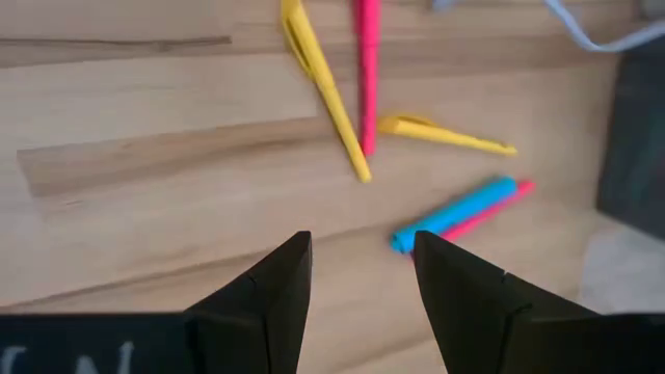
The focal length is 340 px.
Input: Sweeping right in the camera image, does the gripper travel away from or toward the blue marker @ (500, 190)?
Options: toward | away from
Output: toward
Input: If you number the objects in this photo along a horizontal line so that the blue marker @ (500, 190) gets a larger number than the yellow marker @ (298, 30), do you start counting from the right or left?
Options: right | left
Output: left
